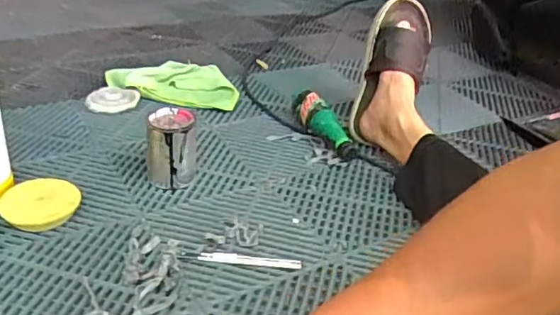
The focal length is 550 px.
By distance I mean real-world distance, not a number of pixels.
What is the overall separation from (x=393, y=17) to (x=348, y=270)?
0.470 meters

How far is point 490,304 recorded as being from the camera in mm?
274

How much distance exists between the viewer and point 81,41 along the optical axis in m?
1.252

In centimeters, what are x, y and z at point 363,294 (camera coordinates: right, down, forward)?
(4.2, 6.9, 27.8)

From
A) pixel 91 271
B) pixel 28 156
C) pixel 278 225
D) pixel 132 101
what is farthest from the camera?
pixel 132 101

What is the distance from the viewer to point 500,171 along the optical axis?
12.41 inches

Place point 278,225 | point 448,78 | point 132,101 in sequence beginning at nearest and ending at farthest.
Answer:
point 278,225 < point 132,101 < point 448,78

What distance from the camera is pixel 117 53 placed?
1237 millimetres

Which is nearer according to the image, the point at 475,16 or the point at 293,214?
the point at 293,214

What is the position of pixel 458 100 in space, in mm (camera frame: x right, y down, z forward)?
(388, -124, 1189)

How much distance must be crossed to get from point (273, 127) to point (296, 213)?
9.55 inches

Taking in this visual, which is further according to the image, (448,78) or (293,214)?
(448,78)

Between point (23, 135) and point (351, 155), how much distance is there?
1.777ft

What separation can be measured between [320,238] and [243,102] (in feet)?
1.303

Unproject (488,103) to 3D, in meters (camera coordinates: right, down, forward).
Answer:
(0.448, -0.115, 1.181)

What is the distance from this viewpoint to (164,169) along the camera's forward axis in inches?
32.97

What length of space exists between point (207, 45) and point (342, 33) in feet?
1.273

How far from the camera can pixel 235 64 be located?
1.233 meters

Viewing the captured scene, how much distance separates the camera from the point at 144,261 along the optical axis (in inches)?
26.98

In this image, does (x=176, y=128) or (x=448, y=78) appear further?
(x=448, y=78)

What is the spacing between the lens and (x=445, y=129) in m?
1.059

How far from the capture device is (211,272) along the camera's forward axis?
679mm

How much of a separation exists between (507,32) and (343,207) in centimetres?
75.2
